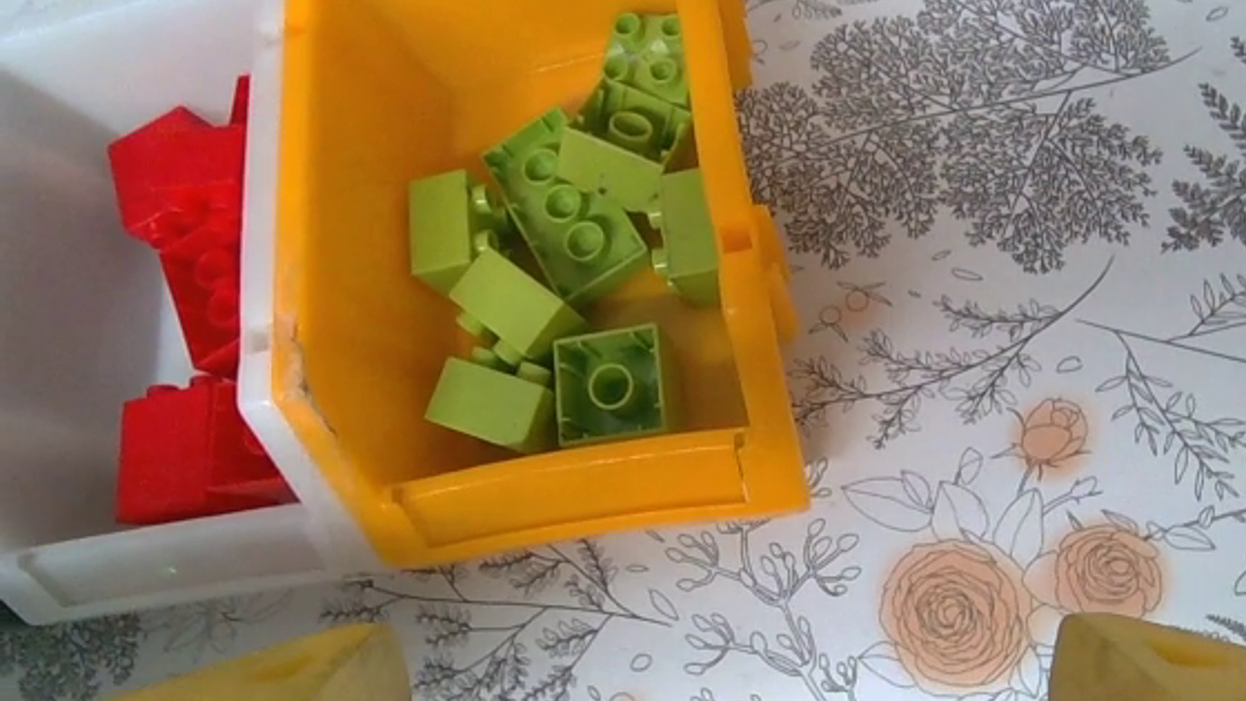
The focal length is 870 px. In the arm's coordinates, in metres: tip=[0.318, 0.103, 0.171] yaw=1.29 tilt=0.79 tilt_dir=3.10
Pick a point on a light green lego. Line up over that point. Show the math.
Light green lego: pixel (615, 390)
Going straight down, the gripper lands at: (859, 631)
Error right in the image ≈ -0.064 m
Error up in the image ≈ 0.067 m
Image right, in the arm's axes = (cos(yaw), sin(yaw)) = (cos(1.29), sin(1.29)) = (0.277, 0.961)
Image up, in the arm's axes = (-sin(yaw), cos(yaw)) = (-0.961, 0.277)
Move = error right * image right + error up * image up = -0.064 * (0.277, 0.961) + 0.067 * (-0.961, 0.277) = (-0.082, -0.043) m
Goal = tip + move = (0.318, 0.103) + (-0.082, -0.043) = (0.236, 0.060) m
Distance to move = sqrt((-0.082)^2 + (-0.043)^2) = 0.093 m
Lined up already (within 0.02 m)? 0.093 >= 0.02, so no
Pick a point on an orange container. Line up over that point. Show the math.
Orange container: pixel (452, 12)
Going straight down, the gripper lands at: (859, 631)
Error right in the image ≈ -0.111 m
Error up in the image ≈ 0.186 m
Image right, in the arm's axes = (cos(yaw), sin(yaw)) = (cos(1.29), sin(1.29)) = (0.277, 0.961)
Image up, in the arm's axes = (-sin(yaw), cos(yaw)) = (-0.961, 0.277)
Move = error right * image right + error up * image up = -0.111 * (0.277, 0.961) + 0.186 * (-0.961, 0.277) = (-0.209, -0.055) m
Goal = tip + move = (0.318, 0.103) + (-0.209, -0.055) = (0.109, 0.048) m
Distance to move = sqrt((-0.209)^2 + (-0.055)^2) = 0.216 m
Lined up already (within 0.02 m)? 0.216 >= 0.02, so no
